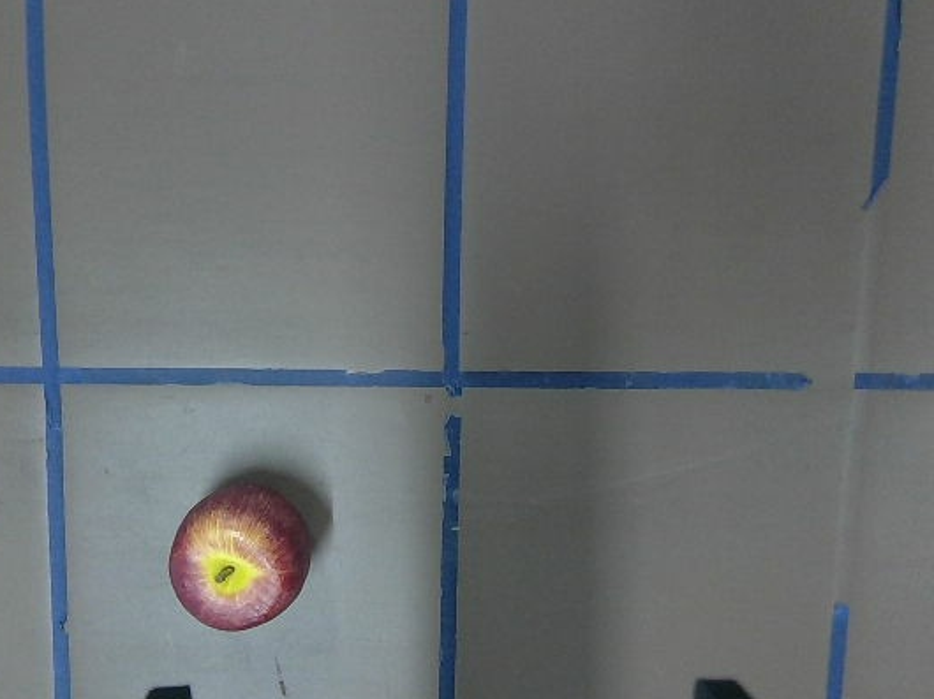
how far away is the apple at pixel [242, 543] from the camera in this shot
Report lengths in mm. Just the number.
442
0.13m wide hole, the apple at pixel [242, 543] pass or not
yes
